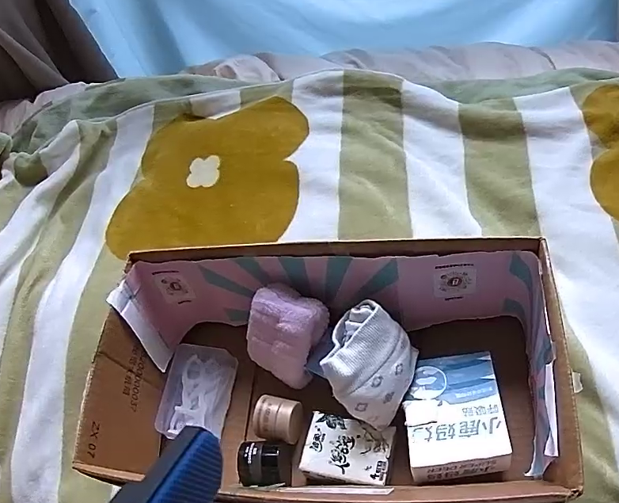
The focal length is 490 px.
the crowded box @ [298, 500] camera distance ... 23.5 centimetres
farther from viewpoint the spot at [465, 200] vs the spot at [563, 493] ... The spot at [465, 200]
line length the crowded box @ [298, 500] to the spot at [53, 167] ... 59.8 centimetres
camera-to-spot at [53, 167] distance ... 63.3 centimetres
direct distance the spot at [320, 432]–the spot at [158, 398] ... 14.2 centimetres
